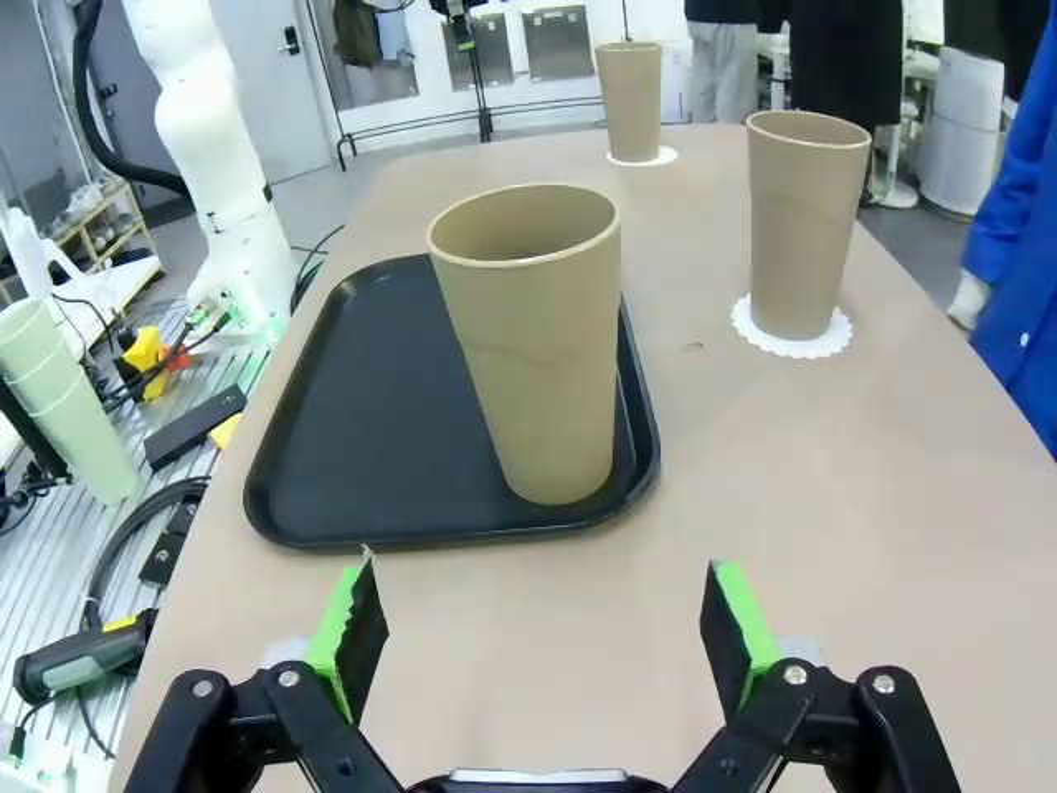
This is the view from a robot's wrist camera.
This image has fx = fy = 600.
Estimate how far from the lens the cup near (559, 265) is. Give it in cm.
approximately 22.2 centimeters
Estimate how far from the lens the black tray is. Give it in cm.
approximately 38.3 centimeters
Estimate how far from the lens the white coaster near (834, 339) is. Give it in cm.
approximately 41.2 centimeters
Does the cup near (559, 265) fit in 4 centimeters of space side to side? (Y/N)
N
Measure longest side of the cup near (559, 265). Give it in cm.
approximately 16.8 centimeters
